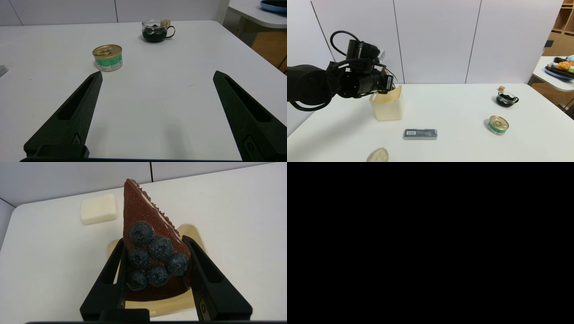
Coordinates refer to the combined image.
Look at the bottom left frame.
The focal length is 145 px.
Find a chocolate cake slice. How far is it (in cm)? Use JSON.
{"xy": [152, 251], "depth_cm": 10.7}
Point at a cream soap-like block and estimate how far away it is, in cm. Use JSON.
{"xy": [99, 208], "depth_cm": 34.1}
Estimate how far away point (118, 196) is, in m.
0.38
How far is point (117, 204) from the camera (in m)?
0.37
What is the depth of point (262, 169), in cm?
35.2
